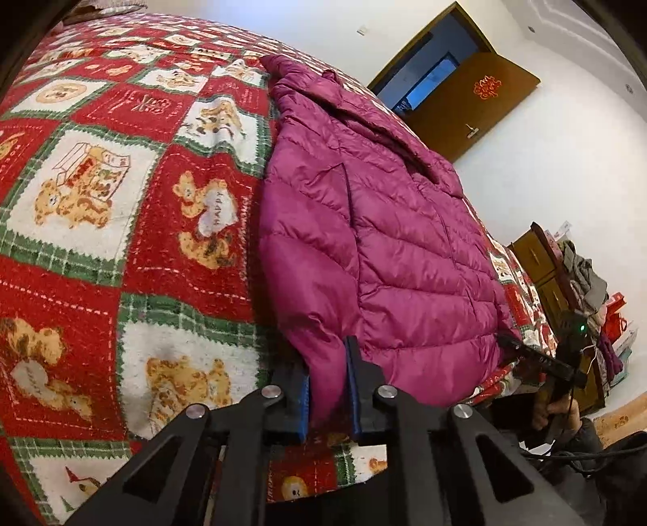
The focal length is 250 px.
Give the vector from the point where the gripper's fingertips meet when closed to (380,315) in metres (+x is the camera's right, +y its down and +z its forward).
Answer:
(0.032, -0.013, 0.007)

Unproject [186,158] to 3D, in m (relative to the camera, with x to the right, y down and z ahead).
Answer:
(-0.081, -0.070, 0.117)

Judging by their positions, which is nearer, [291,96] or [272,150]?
[272,150]

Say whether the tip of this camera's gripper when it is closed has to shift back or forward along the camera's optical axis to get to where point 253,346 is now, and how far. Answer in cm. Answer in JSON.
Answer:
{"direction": "back", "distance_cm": 2.3}

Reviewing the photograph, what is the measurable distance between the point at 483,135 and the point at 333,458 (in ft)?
7.582

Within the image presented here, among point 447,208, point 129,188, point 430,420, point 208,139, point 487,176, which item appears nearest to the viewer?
point 430,420

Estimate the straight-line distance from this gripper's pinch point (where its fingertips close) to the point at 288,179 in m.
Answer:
0.093

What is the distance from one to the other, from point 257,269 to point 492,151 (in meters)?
2.168

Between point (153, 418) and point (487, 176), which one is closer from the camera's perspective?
point (153, 418)

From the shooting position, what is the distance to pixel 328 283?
0.375 feet

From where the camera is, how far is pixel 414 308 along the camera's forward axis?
0.155m

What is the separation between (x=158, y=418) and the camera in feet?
0.231

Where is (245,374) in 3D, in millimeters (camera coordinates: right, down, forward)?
(-35, 43, 100)

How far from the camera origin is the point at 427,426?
62 mm

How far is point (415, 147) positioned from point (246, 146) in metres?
0.261

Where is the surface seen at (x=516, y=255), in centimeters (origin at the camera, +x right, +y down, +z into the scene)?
(100.1, -11.0, 101.1)

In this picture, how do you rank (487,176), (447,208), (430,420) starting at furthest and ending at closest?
(487,176) > (447,208) > (430,420)

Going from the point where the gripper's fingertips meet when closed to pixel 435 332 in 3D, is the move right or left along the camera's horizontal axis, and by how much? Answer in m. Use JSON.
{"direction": "right", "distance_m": 0.079}

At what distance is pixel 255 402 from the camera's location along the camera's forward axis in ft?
0.238

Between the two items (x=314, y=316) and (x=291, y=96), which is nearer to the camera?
(x=314, y=316)

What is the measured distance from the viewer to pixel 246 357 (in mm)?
104

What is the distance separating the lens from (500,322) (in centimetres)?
26.3

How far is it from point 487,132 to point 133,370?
2360 millimetres

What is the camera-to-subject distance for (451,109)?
170.4 cm

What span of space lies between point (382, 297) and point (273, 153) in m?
0.114

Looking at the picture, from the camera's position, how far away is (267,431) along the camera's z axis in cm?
6.5

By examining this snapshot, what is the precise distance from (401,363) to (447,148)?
223.8 centimetres
